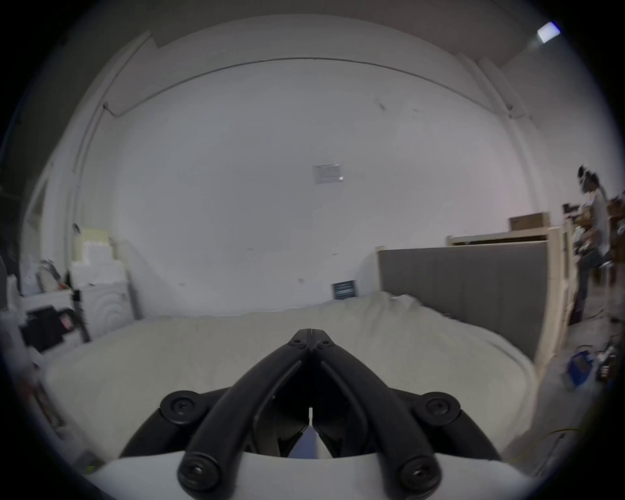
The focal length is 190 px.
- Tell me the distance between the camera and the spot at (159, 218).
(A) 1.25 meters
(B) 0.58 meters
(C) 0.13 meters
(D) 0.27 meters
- (A) 1.25 meters
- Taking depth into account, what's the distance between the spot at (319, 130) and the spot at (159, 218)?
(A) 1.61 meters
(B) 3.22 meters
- (A) 1.61 meters
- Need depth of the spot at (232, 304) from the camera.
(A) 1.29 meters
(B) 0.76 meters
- (A) 1.29 meters
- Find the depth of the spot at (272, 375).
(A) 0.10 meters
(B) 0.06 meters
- (B) 0.06 meters
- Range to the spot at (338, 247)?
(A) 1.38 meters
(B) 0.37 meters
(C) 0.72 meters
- (A) 1.38 meters
